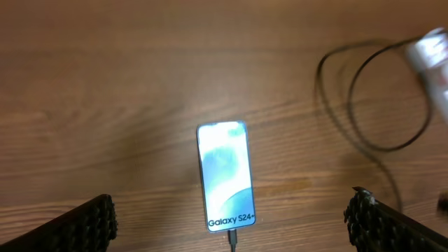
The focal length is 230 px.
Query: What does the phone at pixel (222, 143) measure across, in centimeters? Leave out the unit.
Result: 7.6
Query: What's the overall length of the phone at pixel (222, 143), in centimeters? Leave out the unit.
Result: 16.0
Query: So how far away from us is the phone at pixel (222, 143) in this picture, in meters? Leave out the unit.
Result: 0.345
